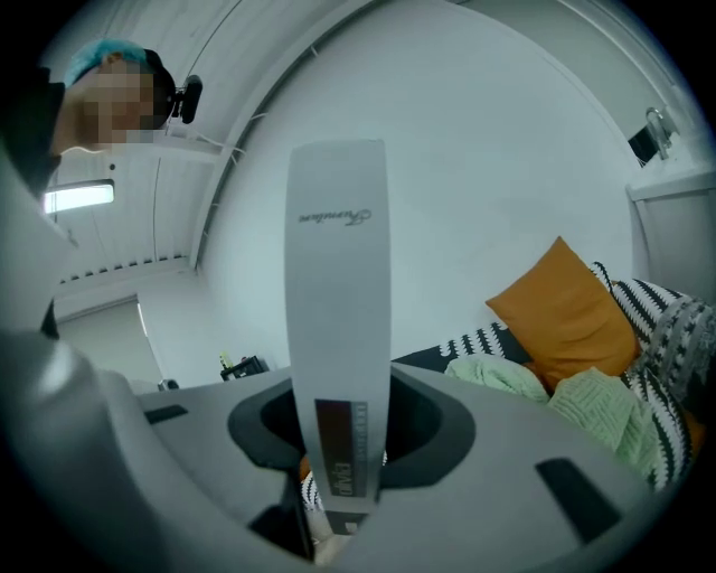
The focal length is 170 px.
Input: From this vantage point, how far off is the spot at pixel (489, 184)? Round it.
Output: 50 centimetres
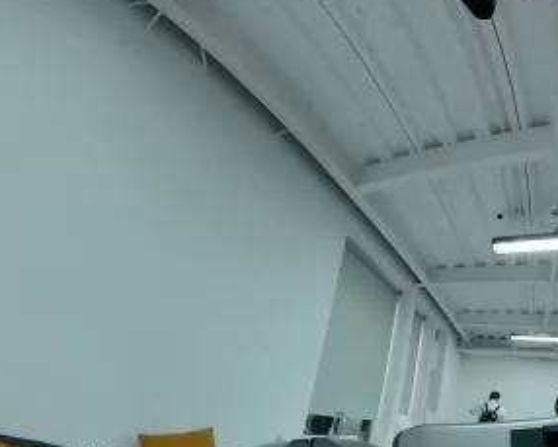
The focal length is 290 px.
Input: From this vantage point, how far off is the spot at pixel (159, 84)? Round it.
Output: 151 centimetres
